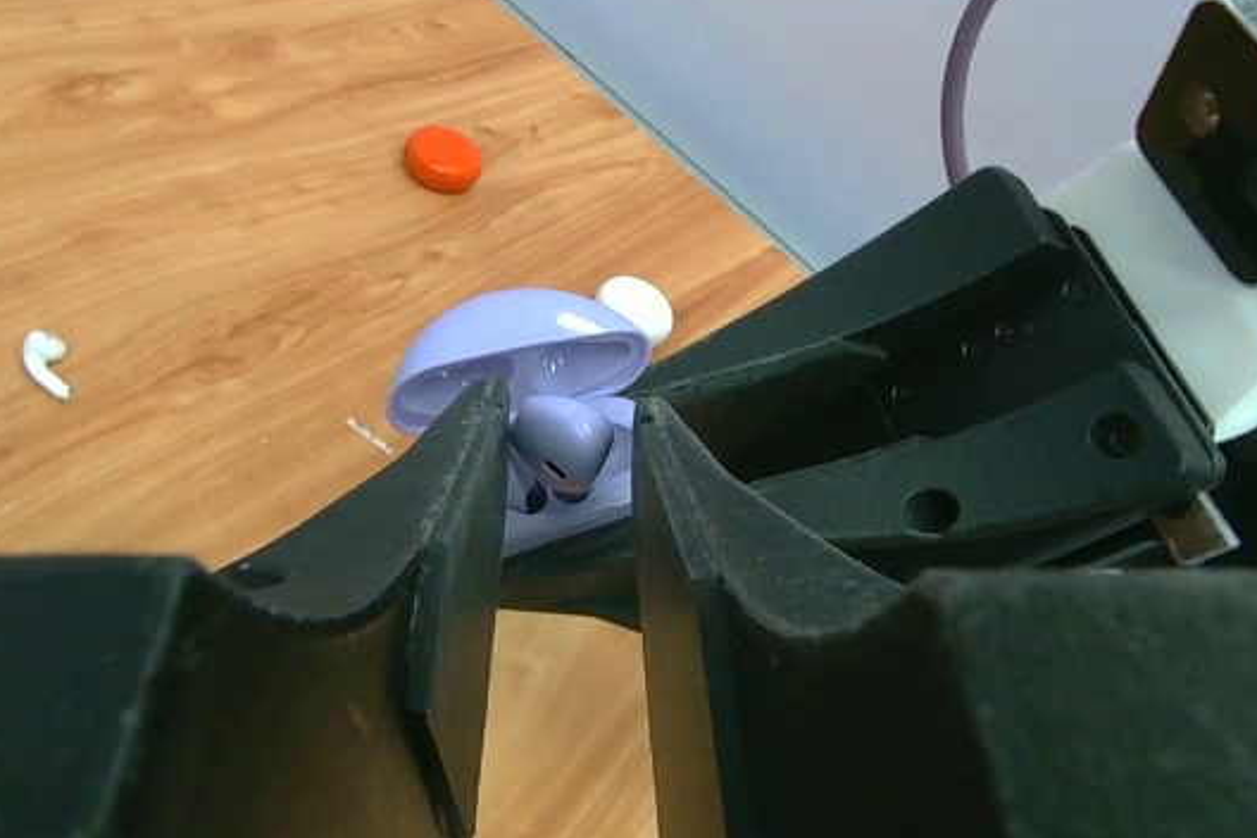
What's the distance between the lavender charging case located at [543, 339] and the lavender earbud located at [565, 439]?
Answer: about 1.7 cm
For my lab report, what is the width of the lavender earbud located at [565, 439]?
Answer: about 1.6 cm
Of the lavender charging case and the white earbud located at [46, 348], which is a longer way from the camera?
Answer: the white earbud
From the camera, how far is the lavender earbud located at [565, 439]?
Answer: about 14.6 cm
